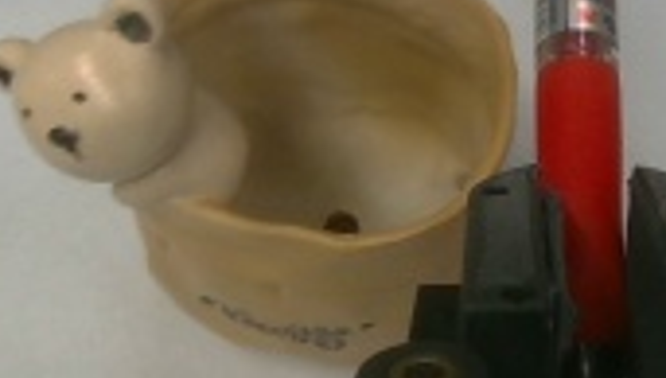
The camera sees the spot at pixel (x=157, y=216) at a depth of 158 mm.
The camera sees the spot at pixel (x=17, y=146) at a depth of 257 mm.
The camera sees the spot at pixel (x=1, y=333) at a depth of 231 mm.
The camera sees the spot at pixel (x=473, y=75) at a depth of 179 mm.
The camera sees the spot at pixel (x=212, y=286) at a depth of 178 mm.
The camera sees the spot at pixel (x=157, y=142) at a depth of 142 mm.
